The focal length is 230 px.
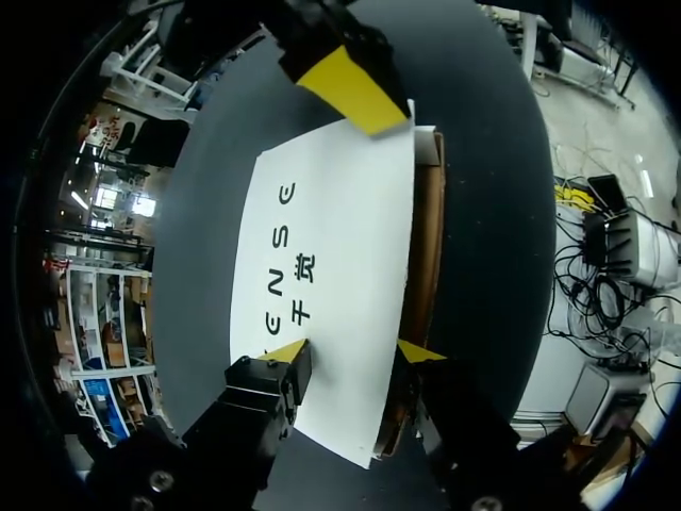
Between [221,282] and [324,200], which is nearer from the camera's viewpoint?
[324,200]

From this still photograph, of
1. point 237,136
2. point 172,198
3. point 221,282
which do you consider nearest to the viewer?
point 221,282

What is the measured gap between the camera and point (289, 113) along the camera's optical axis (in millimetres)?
222

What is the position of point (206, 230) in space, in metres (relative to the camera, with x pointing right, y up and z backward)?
(-0.206, 0.047, -0.274)

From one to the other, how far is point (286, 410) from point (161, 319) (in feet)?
1.690

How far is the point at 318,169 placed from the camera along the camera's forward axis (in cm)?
12.2

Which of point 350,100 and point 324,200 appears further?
point 324,200

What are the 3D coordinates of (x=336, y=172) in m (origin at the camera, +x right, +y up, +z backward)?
(-0.007, 0.048, -0.113)

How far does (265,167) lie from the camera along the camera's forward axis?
15.9cm

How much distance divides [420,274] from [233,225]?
21.9 centimetres

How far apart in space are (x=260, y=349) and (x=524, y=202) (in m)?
0.208

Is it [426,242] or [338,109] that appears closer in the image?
[338,109]

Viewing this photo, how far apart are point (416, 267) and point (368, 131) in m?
0.082

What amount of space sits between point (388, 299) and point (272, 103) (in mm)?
310

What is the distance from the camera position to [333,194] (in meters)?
0.113

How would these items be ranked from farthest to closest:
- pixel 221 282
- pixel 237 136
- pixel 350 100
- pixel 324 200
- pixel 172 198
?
1. pixel 172 198
2. pixel 237 136
3. pixel 221 282
4. pixel 324 200
5. pixel 350 100

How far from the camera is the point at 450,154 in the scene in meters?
0.138

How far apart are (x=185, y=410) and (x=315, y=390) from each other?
0.473m

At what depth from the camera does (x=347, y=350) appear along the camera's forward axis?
100mm

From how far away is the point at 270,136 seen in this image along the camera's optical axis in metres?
0.231

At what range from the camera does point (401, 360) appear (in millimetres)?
91

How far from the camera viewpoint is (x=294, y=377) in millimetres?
82

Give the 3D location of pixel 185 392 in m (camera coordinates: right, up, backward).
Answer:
(-0.332, -0.261, -0.303)
